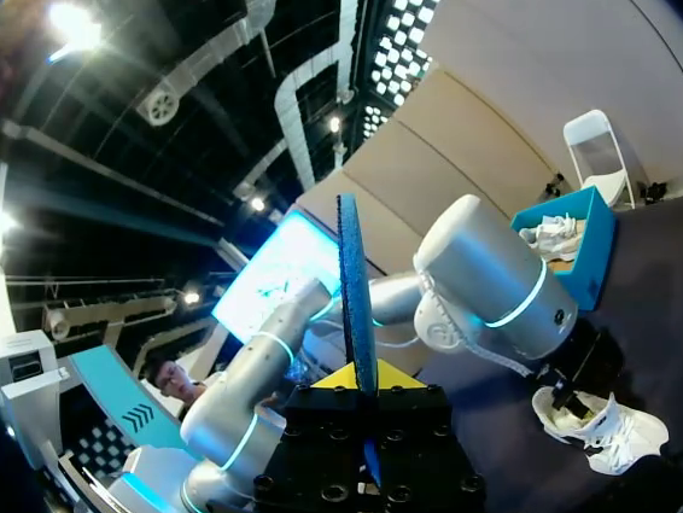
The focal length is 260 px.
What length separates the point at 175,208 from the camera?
4.59 metres

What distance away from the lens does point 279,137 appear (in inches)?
212.98

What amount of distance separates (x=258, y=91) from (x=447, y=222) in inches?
205.39

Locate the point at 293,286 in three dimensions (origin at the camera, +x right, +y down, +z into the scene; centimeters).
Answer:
(-35.3, 21.9, 184.6)

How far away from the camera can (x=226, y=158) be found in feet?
15.64

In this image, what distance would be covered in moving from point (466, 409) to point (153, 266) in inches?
244.74

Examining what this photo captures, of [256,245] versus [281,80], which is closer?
[281,80]

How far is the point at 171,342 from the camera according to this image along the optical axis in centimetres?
527.9

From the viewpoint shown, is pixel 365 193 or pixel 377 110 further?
pixel 377 110

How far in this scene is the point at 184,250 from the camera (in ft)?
17.13

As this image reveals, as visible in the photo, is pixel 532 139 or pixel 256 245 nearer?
pixel 532 139

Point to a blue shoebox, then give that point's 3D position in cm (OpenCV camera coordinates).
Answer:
(584, 262), at (51.6, 0.5, 35.8)

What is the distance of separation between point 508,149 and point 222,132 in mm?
4775

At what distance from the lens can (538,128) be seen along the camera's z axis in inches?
49.56

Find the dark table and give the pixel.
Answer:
[678,321]

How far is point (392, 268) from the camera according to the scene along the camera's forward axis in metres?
2.05

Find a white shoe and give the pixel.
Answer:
[602, 430]

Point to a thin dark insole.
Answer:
(355, 285)

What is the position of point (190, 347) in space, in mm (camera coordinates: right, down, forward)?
(-3979, 2243, 5433)

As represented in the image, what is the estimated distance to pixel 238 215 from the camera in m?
5.92

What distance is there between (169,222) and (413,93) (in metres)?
5.11
